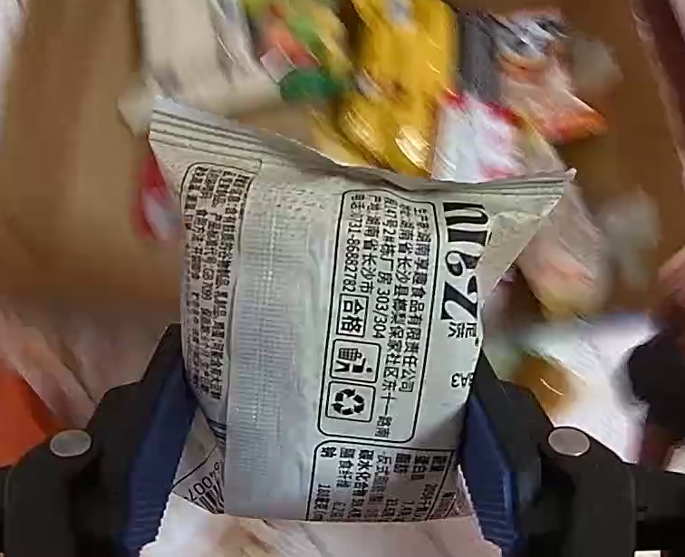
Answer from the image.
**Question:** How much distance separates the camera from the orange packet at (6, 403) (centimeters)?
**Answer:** Approx. 24.7 cm.

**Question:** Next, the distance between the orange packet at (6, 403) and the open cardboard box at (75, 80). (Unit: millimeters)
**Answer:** Approx. 170 mm.

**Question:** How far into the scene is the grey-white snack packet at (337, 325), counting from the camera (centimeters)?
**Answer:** Approx. 9.9 cm.

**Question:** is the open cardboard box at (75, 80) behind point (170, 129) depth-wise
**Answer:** Yep.

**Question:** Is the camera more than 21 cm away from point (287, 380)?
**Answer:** Nope.

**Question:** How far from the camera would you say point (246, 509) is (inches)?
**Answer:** Approx. 4.3 in.

